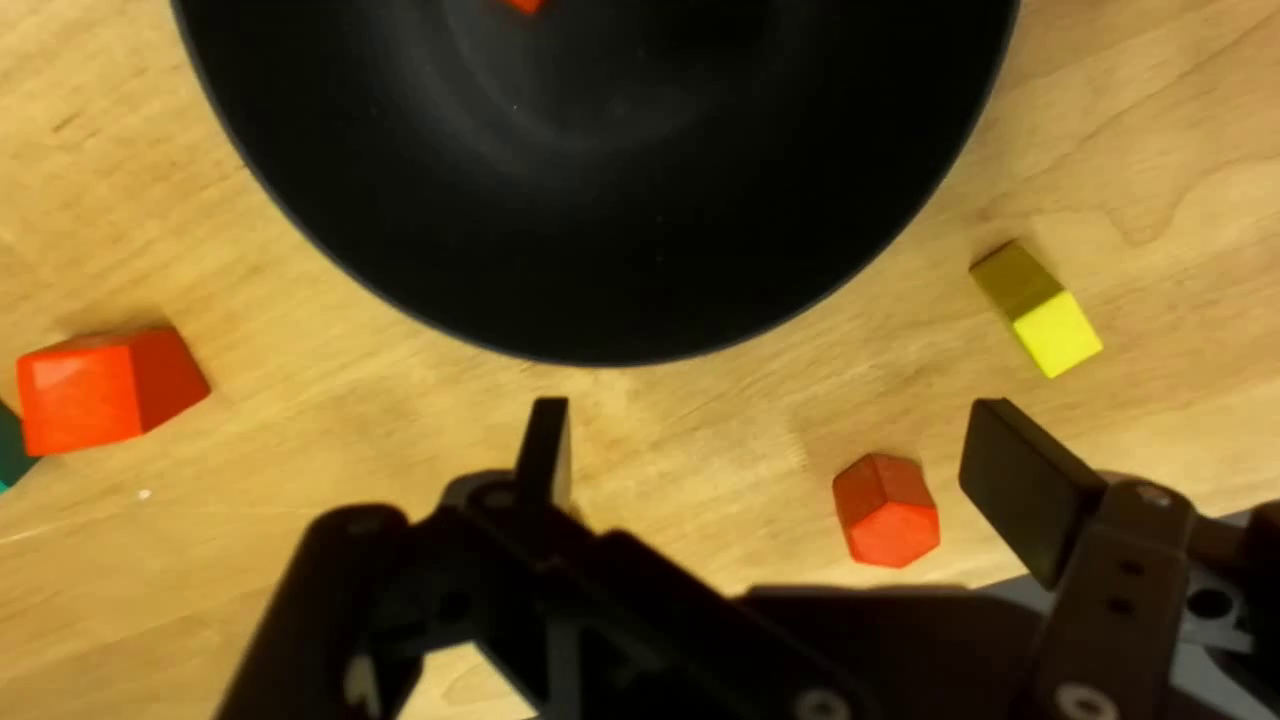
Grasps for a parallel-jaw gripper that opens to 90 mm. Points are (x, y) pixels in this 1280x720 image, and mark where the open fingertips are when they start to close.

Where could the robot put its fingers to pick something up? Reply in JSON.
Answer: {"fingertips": [[963, 327], [1074, 256]]}

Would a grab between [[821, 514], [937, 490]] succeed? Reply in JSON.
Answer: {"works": true}

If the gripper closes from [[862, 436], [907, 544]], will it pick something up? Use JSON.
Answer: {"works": true}

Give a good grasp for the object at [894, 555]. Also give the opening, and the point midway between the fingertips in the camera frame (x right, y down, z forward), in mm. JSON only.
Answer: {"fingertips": [[811, 518], [949, 472]], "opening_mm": 59, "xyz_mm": [98, 55, 304]}

